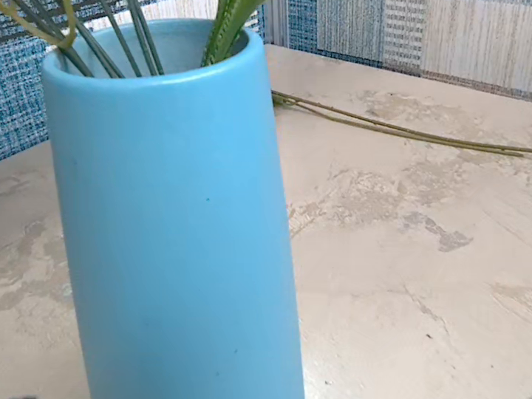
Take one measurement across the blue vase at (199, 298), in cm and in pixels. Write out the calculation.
Physical size ≈ 7.8 cm
Opposite edges: (76, 317), (293, 284)
Size in the image = sqrt((293 - 76)^2 + (317 - 284)^2) = 219 px
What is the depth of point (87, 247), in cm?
15.8
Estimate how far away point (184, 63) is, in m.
0.196
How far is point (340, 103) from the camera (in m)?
0.664
